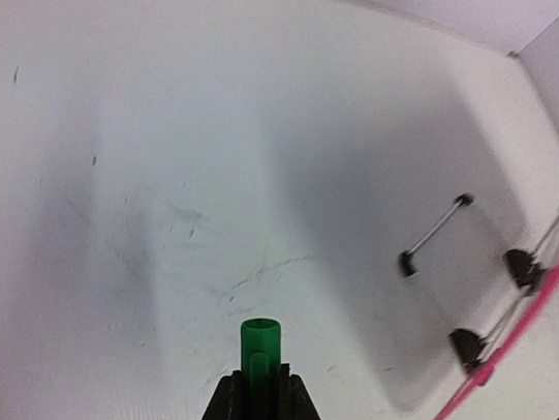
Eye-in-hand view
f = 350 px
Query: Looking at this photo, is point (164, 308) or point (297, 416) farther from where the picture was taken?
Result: My answer is point (164, 308).
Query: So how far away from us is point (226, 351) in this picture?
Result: Maybe 28.3 centimetres.
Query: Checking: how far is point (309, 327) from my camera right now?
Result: About 31.5 centimetres from the camera.
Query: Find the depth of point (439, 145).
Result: Somewhere near 48.9 centimetres.
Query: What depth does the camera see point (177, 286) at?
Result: Approximately 29.1 centimetres.
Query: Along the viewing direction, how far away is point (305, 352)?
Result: Estimated at 30.4 centimetres.
